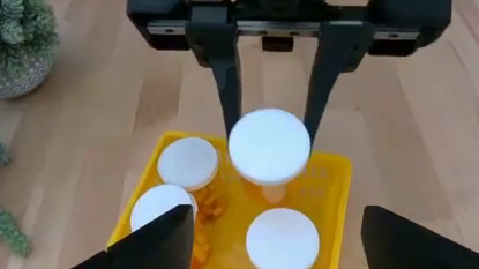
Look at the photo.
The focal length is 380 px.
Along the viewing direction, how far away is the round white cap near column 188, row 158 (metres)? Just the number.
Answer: 0.274
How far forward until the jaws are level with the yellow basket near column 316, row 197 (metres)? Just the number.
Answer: 0.173
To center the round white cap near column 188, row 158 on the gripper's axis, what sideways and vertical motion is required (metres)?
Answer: left 0.044, down 0.039
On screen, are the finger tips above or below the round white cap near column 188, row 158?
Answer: below
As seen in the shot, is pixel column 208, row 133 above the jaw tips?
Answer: yes
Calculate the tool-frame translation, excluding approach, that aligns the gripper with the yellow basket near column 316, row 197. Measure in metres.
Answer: right 0.055, down 0.077
